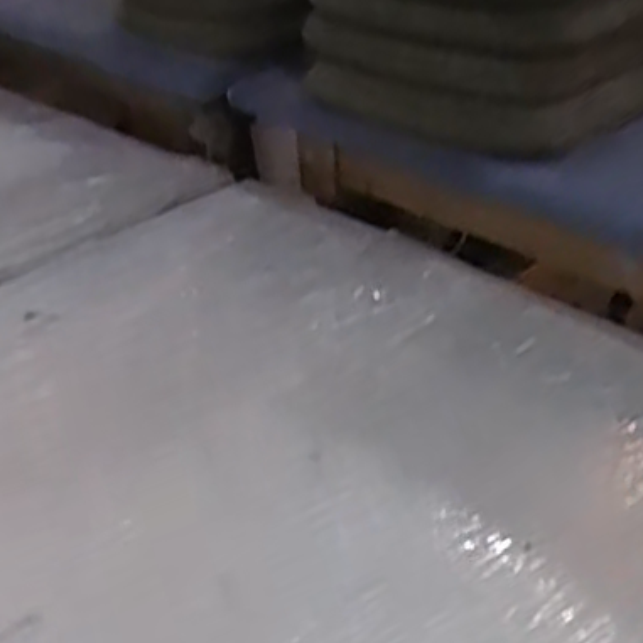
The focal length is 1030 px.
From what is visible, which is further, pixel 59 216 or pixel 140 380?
pixel 59 216

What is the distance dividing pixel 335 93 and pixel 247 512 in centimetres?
68.0

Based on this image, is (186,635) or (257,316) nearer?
(186,635)

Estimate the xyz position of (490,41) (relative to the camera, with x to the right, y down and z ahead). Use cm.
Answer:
(19.9, -33.3, 124.2)

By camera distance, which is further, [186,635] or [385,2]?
[385,2]

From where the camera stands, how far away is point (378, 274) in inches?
52.31

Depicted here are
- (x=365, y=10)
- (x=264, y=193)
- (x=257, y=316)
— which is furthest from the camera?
(x=264, y=193)

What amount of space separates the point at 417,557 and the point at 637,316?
46.8cm

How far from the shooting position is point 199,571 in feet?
3.035

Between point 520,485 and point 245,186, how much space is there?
75.9 cm

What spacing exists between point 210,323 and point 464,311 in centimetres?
30.6

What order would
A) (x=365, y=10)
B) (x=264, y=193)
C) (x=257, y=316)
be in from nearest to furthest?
(x=257, y=316)
(x=365, y=10)
(x=264, y=193)

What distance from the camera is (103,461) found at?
3.447ft

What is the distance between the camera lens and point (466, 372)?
115.2cm

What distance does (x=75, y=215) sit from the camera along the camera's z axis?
1.534 meters

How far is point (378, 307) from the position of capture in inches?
49.23

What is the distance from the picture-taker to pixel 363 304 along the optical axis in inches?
49.58

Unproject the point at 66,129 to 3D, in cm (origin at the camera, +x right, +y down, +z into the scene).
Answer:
(-47.5, -35.8, 189.5)

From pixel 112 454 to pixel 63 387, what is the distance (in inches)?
5.34

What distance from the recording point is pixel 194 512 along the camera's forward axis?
98.8 centimetres

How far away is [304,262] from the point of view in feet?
4.416

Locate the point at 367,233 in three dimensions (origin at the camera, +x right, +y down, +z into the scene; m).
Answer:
(0.063, -0.123, 1.454)

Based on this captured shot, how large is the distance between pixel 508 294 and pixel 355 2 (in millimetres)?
454
